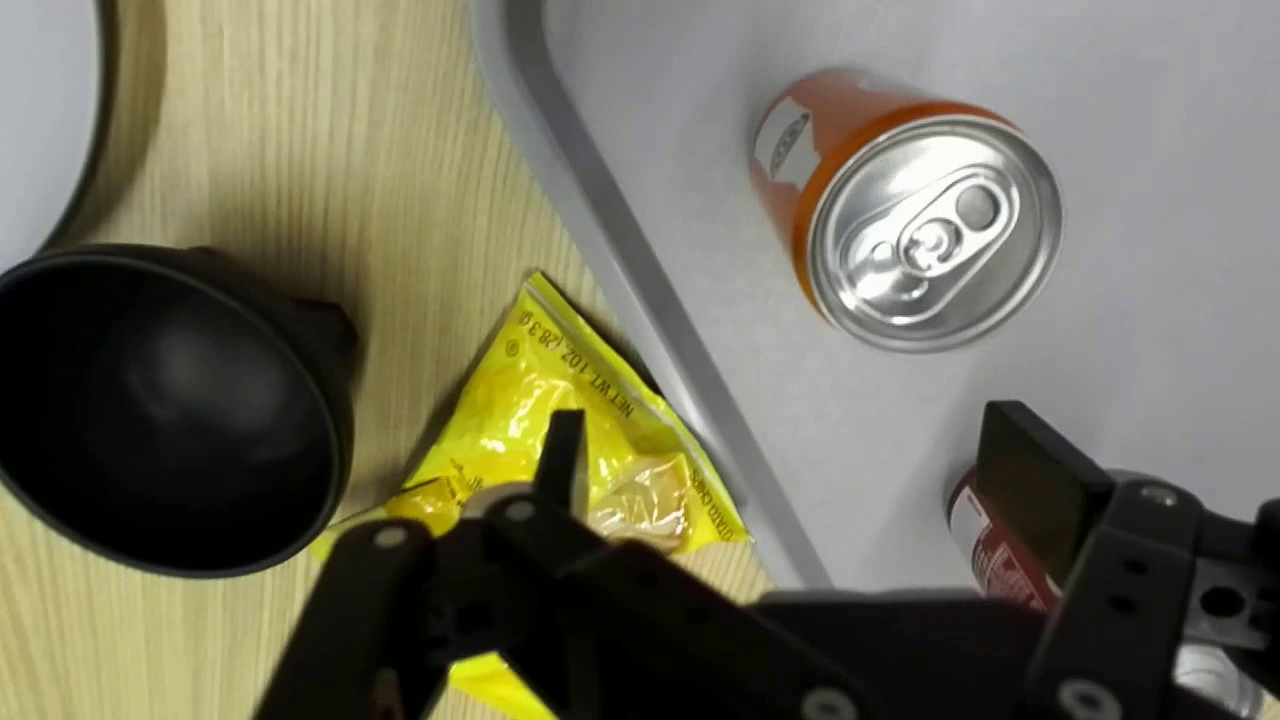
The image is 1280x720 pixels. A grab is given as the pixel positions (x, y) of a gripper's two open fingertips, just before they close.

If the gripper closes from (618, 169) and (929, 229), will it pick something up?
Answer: No

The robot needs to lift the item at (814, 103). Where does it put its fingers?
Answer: [[786, 319], [1015, 78]]

